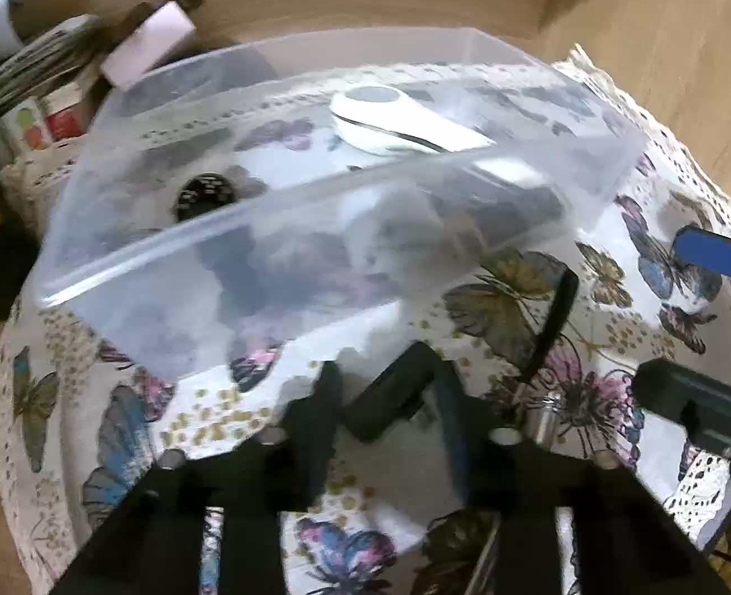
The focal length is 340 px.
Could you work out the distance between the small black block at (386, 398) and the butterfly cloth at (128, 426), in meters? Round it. 0.11
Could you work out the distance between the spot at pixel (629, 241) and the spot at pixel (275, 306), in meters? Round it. 0.22
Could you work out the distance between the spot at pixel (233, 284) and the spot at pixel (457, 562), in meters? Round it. 0.12
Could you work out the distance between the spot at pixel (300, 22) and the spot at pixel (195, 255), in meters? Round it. 0.31
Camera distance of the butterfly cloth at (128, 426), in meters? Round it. 0.11
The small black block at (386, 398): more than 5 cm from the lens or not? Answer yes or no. Yes.
